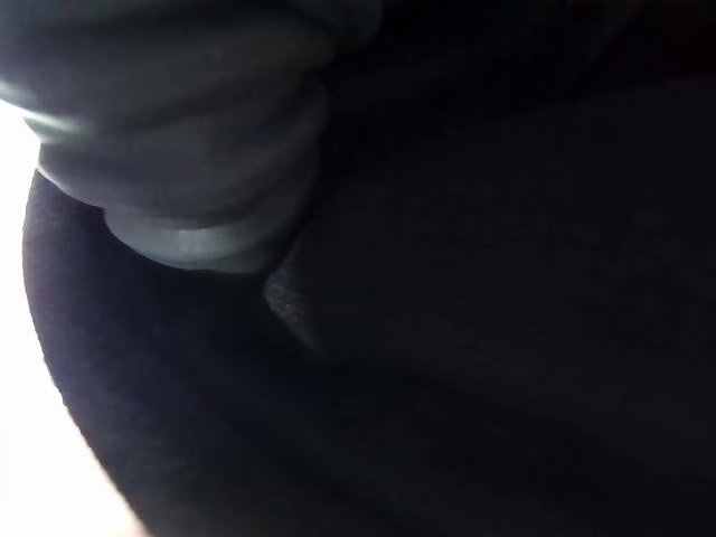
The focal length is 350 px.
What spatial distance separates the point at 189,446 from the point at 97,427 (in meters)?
0.017

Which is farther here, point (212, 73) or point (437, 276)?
point (437, 276)

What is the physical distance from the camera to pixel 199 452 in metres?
0.060

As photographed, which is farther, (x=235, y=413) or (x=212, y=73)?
(x=235, y=413)

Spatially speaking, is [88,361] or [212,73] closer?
[212,73]

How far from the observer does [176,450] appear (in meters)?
0.060

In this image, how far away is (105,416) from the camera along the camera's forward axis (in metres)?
0.062

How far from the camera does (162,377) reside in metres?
0.066

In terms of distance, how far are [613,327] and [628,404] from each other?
13mm

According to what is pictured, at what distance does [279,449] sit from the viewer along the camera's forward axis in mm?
64

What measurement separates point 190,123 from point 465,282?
5.1cm

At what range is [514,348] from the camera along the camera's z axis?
0.195ft

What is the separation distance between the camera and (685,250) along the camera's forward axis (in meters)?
0.063

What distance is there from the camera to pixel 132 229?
6.4 cm

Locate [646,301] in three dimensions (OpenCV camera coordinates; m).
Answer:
(0.052, 0.003, 0.060)

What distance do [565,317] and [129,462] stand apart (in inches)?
3.09

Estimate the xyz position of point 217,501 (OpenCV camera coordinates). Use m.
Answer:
(-0.021, 0.036, 0.059)

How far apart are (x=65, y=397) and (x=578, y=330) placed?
92mm

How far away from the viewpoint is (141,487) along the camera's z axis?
59 millimetres

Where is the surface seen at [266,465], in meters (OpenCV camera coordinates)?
(-0.013, 0.032, 0.062)
